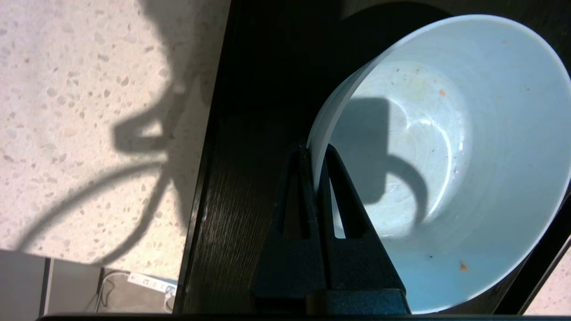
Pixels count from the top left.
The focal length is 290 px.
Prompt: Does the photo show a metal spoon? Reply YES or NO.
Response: NO

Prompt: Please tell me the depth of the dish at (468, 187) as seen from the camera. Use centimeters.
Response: 15.7 cm

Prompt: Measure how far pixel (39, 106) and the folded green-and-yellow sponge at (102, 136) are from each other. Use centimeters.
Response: No folded green-and-yellow sponge in this image

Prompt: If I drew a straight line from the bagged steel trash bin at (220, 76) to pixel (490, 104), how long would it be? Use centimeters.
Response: No bagged steel trash bin visible

